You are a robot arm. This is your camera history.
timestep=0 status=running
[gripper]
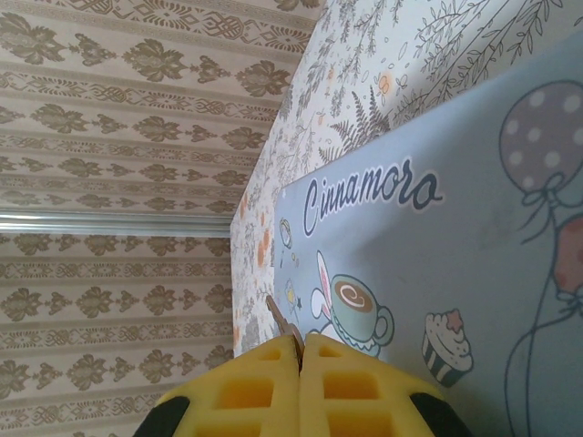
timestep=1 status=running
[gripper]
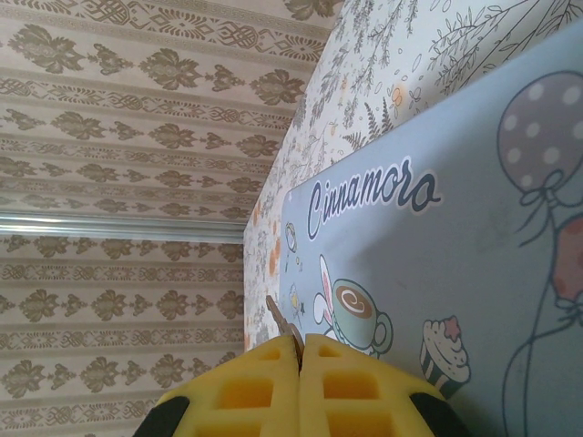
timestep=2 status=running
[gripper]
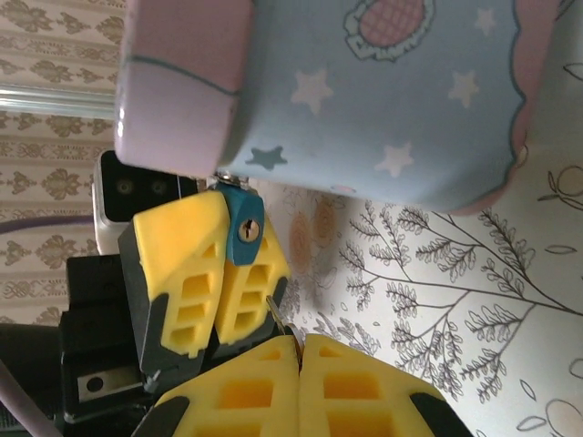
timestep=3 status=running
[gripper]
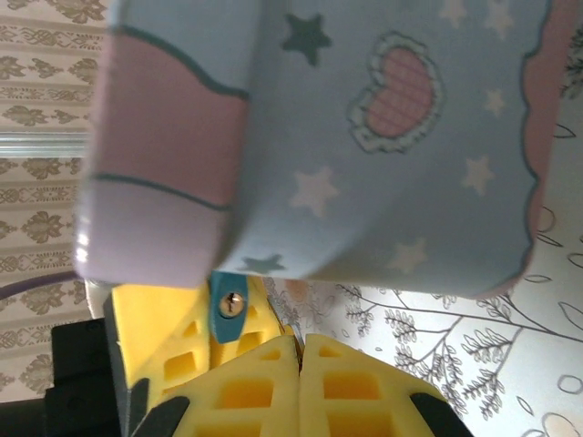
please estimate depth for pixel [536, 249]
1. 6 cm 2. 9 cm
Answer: 2.
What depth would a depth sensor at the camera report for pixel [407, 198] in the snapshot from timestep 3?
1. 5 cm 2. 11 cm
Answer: 1.
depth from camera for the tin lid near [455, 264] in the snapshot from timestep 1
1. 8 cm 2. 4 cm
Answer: 1.
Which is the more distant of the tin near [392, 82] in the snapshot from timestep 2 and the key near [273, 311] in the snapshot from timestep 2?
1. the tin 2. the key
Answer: 2.
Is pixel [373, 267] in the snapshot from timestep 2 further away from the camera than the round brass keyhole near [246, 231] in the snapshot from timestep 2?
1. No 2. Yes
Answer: 2.
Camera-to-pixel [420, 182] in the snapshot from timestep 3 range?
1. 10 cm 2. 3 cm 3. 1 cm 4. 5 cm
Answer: 4.
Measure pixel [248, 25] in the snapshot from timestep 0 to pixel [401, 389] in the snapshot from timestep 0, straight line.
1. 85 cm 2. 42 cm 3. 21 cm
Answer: 2.
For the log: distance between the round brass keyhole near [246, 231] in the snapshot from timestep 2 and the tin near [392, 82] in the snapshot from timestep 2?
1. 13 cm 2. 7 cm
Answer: 2.
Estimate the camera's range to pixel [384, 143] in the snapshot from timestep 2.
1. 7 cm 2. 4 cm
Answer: 1.
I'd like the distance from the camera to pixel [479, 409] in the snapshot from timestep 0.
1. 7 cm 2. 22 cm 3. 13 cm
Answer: 1.
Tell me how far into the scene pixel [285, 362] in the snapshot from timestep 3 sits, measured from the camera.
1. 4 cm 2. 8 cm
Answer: 2.
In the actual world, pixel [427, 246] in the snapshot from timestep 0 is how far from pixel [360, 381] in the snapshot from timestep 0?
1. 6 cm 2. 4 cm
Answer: 2.
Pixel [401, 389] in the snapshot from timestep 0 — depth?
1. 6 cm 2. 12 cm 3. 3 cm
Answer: 1.
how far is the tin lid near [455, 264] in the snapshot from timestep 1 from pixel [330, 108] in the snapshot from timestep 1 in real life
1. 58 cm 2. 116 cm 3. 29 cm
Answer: 3.
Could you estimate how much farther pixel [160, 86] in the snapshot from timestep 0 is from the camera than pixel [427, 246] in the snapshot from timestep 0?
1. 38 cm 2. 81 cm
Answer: 1.
